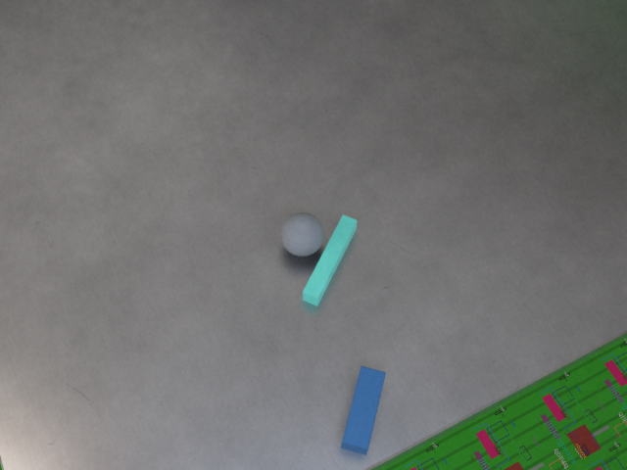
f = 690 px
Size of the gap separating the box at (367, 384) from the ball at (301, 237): 11.2 cm
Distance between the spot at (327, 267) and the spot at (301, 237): 3.6 cm
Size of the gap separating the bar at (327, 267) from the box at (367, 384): 7.0 cm
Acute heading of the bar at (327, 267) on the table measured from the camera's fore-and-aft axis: 23°
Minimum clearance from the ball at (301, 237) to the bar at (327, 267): 0.4 cm
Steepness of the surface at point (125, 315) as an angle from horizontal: 0°
